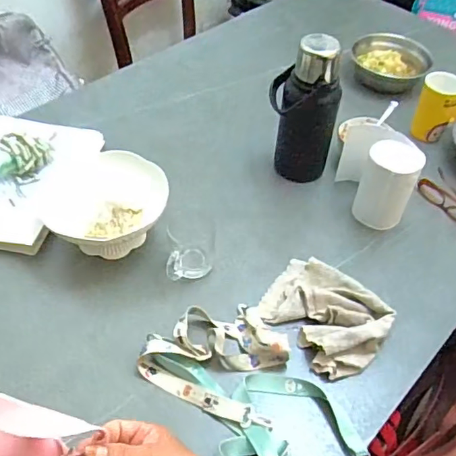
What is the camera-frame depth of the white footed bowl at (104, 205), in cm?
80.7
